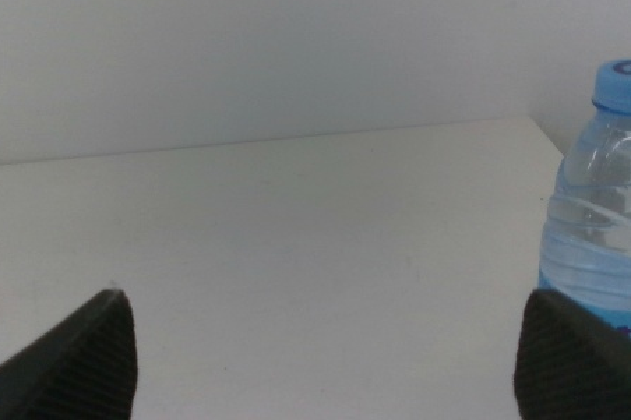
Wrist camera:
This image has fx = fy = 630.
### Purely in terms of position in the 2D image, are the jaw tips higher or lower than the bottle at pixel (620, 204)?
lower

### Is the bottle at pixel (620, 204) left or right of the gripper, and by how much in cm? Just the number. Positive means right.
+13.0

